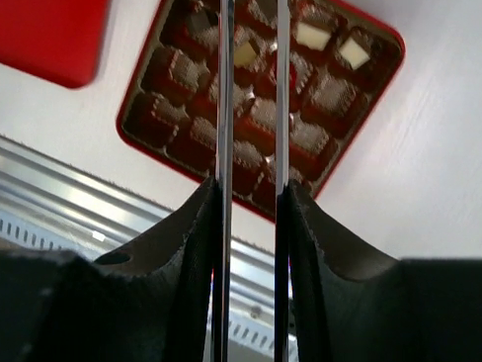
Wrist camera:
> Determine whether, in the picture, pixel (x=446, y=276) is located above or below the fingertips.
Pixel (x=446, y=276) appears below the fingertips in the picture.
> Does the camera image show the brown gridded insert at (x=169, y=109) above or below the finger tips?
The brown gridded insert at (x=169, y=109) appears above the finger tips in the camera image.
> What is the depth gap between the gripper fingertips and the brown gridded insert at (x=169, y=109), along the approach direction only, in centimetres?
17 cm in the pointing direction.
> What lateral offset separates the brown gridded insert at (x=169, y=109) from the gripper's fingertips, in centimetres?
It's 8 cm left.
